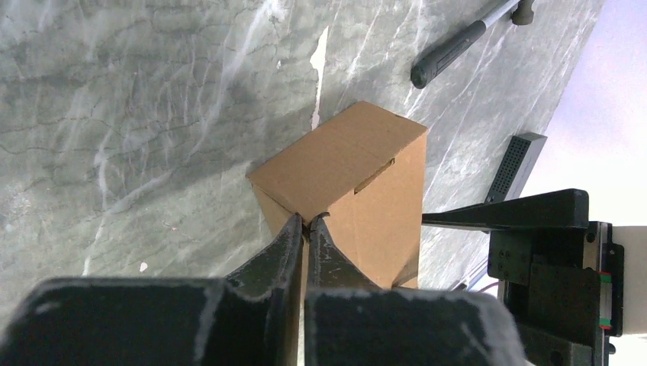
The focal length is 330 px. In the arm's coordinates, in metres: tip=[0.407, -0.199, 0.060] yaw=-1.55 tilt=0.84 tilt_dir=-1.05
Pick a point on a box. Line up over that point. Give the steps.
Box: pixel (346, 173)
Going straight down, the gripper lands at: (278, 203)
Offset right in the picture ≈ 0.028 m
Offset up in the picture ≈ 0.013 m
Picture right, in the arm's axes = (cos(yaw), sin(yaw)) = (cos(-1.55), sin(-1.55)) = (0.021, -1.000)
Picture up, in the arm's axes = (-sin(yaw), cos(yaw)) = (1.000, 0.021)
Move = offset right * picture right + offset up * picture up = 0.028 * (0.021, -1.000) + 0.013 * (1.000, 0.021) = (0.014, -0.028) m
Goal = tip + move = (0.407, -0.199) + (0.014, -0.028) = (0.421, -0.227) m
Length of the move = sqrt(0.014^2 + (-0.028)^2) = 0.031 m
Lined up before the move (within 0.02 m)? 0.031 >= 0.02, so no
